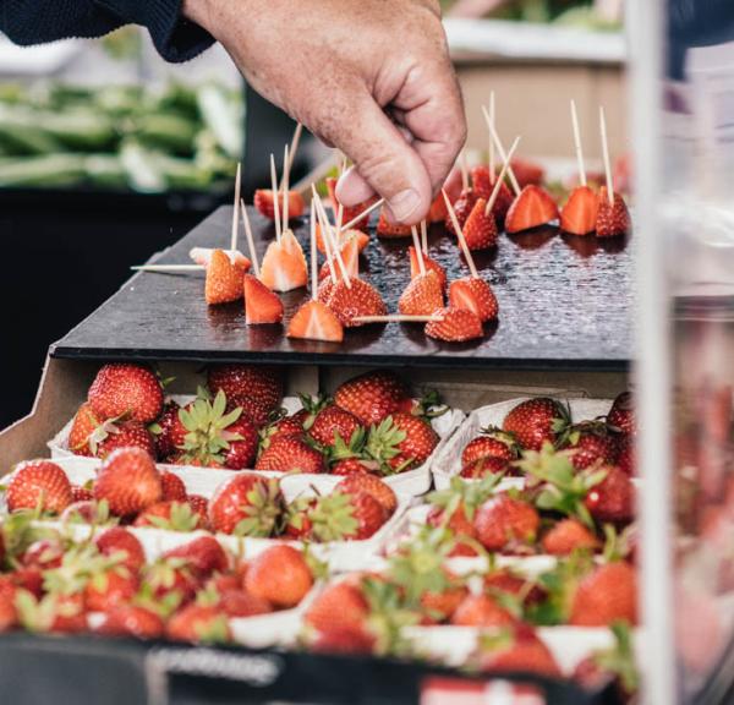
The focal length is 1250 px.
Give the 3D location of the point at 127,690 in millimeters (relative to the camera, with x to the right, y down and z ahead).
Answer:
(-249, 352, 1303)

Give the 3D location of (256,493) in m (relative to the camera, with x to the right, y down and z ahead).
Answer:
(-0.16, 0.21, 1.83)

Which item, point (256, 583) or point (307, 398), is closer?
point (256, 583)

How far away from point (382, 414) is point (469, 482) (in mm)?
393

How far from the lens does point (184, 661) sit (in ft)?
4.18

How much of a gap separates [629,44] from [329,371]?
4.70ft

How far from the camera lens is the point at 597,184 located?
13.0 ft

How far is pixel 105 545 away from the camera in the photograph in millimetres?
1724

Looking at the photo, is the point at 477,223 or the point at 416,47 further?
the point at 477,223

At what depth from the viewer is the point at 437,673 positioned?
123cm

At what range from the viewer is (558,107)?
546 cm

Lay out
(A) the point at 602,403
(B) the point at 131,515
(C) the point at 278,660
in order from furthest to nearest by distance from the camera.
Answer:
(A) the point at 602,403, (B) the point at 131,515, (C) the point at 278,660

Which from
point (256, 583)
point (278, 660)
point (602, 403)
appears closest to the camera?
point (278, 660)

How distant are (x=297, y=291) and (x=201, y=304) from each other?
0.64 ft

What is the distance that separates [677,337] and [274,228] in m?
1.95

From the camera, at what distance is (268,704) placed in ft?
4.09

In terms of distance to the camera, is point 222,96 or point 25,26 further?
point 222,96

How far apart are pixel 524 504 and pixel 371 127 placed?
767 millimetres

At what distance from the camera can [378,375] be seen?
2312 mm

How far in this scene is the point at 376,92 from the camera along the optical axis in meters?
2.26

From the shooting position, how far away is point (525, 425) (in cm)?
221

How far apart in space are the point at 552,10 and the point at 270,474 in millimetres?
5040

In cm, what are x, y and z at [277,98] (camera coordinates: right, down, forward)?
(-16, -46, 226)
